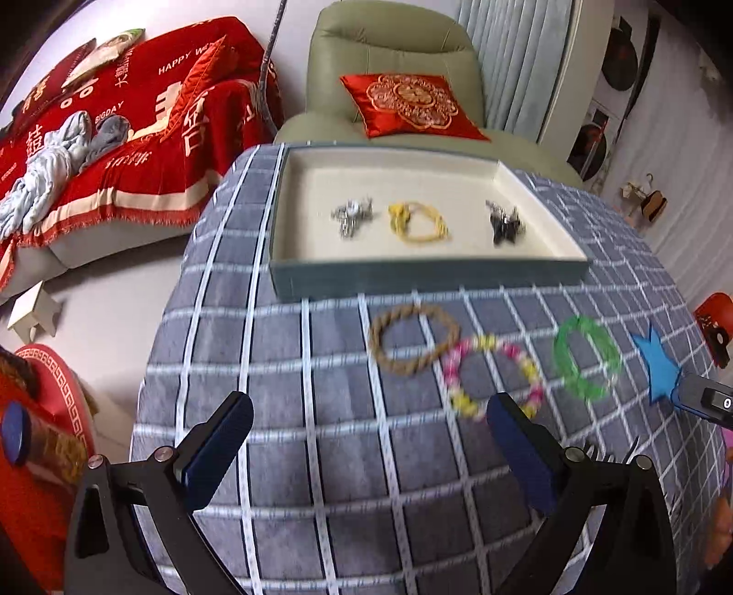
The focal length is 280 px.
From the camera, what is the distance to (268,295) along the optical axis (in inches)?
7.61

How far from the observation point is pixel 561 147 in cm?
97.3

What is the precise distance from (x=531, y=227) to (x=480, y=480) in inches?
11.26

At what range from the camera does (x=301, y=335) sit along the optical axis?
176mm

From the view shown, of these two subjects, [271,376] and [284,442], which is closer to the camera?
[284,442]

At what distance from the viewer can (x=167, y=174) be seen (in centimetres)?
59.7

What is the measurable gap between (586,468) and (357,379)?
12.8cm

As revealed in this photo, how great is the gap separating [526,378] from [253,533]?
19.2cm

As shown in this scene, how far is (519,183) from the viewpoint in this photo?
30.5 cm

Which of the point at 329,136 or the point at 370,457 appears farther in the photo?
the point at 329,136

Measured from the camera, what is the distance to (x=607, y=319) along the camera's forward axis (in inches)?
8.48

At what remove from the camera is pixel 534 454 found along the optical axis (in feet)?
0.217

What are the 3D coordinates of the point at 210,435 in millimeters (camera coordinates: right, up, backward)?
(-50, -38, -73)

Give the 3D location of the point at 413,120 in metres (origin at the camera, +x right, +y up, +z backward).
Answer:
(0.132, 0.584, -0.703)

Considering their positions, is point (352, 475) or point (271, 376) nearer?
point (352, 475)

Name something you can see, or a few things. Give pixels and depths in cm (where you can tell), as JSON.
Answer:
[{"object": "rope bracelet", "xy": [413, 339]}, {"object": "tray", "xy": [426, 275], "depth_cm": 19.2}]

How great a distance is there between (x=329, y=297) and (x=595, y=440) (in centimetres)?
22.5

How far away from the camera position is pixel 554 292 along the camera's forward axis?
22.6cm
